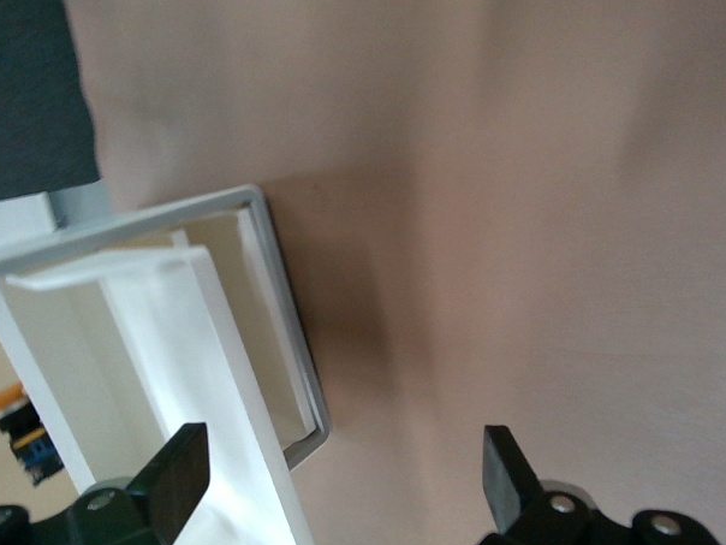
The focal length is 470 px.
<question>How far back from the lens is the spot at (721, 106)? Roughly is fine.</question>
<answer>Approximately 19 cm.</answer>
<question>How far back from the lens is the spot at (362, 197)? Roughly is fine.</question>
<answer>Approximately 36 cm.</answer>
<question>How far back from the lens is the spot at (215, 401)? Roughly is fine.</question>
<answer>Approximately 32 cm.</answer>
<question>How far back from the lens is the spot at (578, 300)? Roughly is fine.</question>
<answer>Approximately 27 cm.</answer>
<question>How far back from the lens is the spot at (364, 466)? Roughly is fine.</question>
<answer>Approximately 49 cm.</answer>
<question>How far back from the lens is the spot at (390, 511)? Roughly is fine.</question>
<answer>Approximately 49 cm.</answer>
